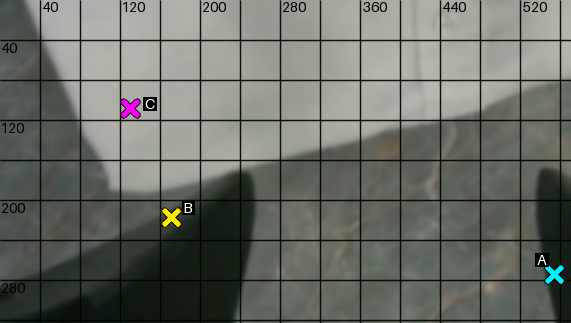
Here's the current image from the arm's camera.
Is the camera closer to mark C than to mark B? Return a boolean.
False
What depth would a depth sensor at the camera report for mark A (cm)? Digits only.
12.3
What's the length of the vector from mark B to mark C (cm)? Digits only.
12.4
